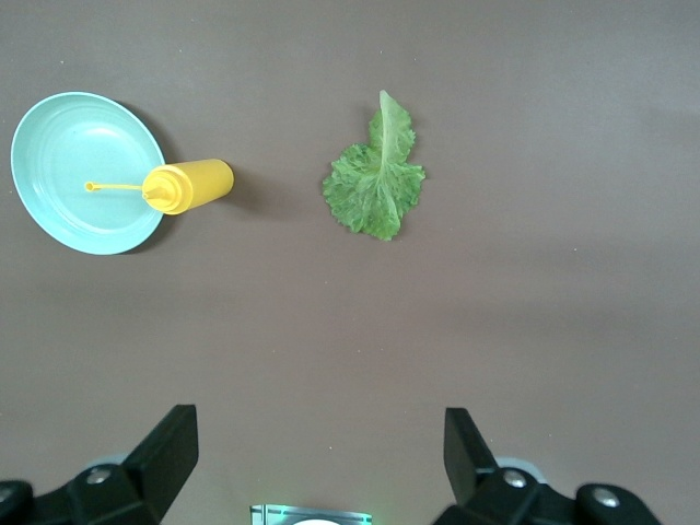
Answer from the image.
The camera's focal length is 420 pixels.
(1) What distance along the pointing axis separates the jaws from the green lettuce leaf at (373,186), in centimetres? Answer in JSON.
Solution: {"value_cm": 37.1}
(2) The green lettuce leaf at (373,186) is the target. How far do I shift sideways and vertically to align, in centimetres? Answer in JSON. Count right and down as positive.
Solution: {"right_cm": 4.0, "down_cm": -11.3}
